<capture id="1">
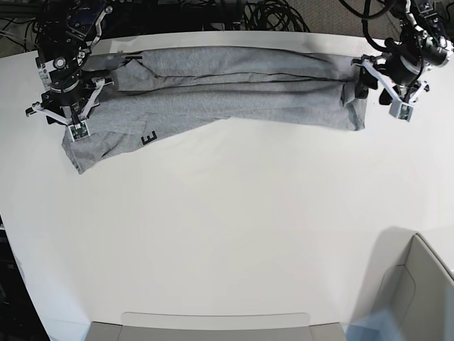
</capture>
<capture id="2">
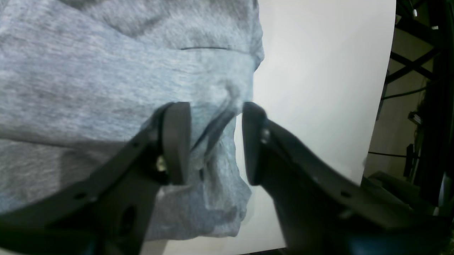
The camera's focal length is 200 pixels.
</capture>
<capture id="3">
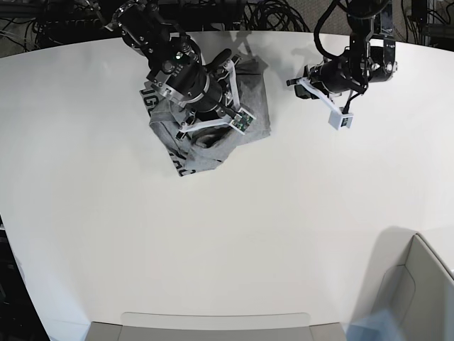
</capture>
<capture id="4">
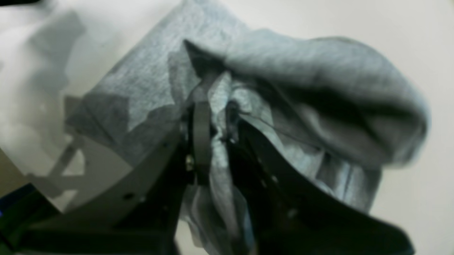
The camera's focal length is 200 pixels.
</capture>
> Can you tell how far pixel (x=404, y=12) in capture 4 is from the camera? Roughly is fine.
About 24 cm
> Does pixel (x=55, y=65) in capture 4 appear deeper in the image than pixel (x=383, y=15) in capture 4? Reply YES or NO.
NO
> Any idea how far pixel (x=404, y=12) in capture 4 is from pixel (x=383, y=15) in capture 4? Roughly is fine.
About 3 cm
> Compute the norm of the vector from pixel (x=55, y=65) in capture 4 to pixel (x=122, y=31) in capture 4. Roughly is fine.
About 7 cm
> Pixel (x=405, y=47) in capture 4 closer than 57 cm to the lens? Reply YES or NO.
YES
